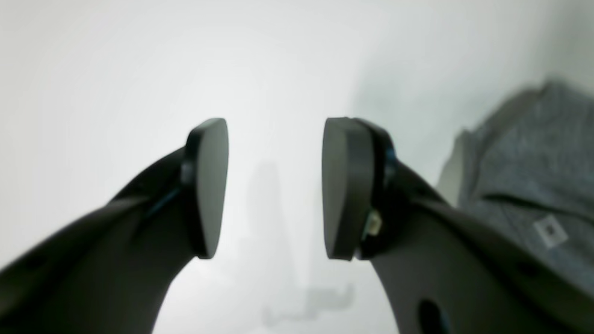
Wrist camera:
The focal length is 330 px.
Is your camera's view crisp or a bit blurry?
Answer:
A bit blurry
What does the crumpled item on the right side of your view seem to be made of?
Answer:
Fabric
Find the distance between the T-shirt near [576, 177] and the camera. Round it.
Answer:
The camera is 20 centimetres from the T-shirt near [576, 177].
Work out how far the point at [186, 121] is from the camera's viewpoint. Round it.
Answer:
The depth is 23 centimetres.
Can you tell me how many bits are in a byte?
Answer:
Eight
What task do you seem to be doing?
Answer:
I seem to be handling a piece of cloth or clothing on a pale surface, perhaps to fold or move it.
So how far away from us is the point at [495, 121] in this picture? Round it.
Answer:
It's 21 centimetres away.
